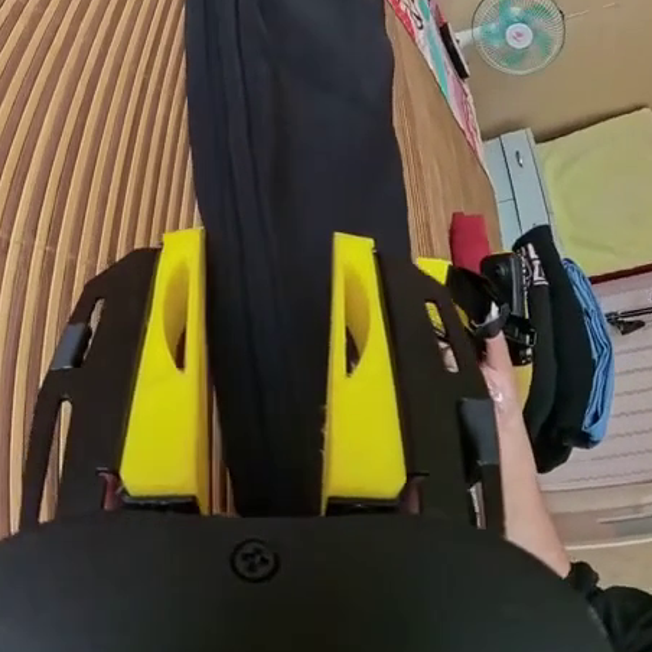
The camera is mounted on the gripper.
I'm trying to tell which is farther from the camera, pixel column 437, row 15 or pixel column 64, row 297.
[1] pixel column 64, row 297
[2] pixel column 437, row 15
[2] pixel column 437, row 15
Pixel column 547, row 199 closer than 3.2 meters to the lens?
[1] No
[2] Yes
[2] Yes
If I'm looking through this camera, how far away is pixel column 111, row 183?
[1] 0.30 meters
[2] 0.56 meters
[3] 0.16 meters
[3] 0.16 meters
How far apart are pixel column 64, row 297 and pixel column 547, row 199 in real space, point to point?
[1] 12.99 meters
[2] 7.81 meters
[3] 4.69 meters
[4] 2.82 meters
[4] 2.82 meters
